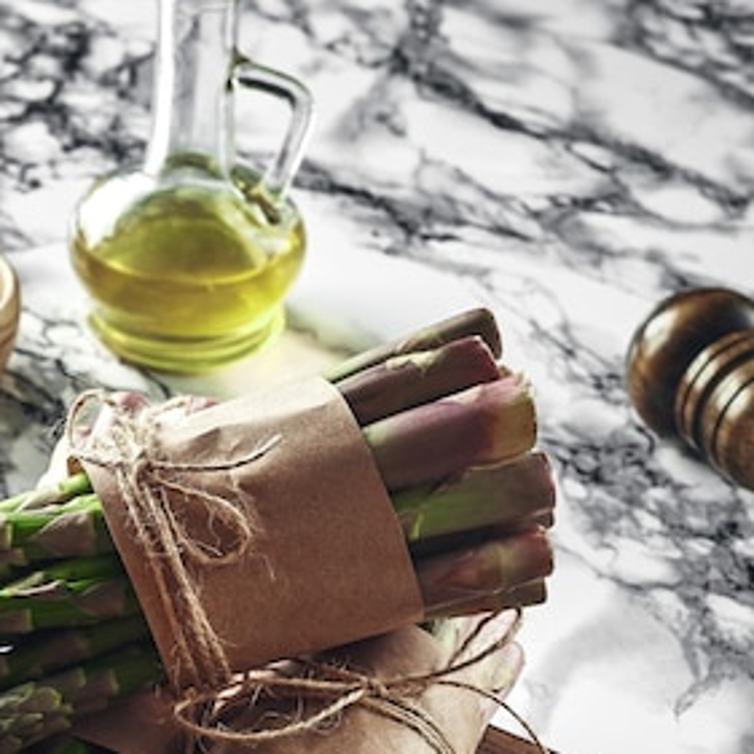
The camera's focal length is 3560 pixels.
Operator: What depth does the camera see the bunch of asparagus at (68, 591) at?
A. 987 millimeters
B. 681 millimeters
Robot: A
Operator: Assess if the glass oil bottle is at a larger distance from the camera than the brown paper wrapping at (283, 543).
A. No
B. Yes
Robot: B
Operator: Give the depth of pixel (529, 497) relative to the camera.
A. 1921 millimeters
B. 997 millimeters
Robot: B
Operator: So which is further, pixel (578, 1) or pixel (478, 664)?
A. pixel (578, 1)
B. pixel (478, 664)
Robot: A
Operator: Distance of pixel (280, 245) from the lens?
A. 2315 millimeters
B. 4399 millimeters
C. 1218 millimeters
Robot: C
